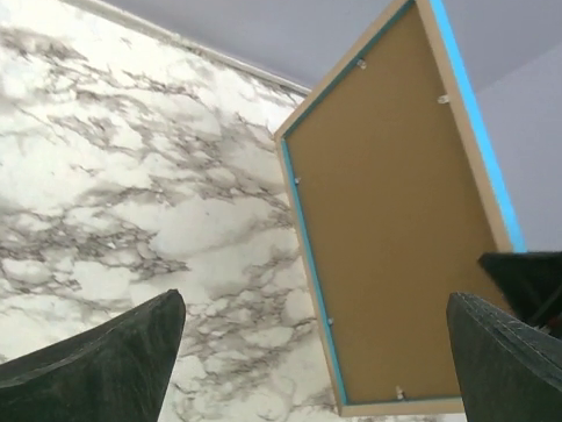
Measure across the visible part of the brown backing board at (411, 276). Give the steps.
Actual size ≈ 37.9 cm
Opposite edges: (361, 68), (440, 396)
Apparent size = √((440 − 361)² + (396 − 68)²) = 337 px
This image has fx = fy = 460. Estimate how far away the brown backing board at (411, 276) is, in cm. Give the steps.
Distance = focal length × actual size ÷ apparent size = 460 × 37.9 ÷ 337 = 51.7 cm
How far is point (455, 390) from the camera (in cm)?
46.3
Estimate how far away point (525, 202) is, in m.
0.849
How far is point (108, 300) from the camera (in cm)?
46.8
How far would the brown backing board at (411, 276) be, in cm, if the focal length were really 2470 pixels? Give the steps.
Distance = focal length × actual size ÷ apparent size = 2470 × 37.9 ÷ 337 = 277.8 cm
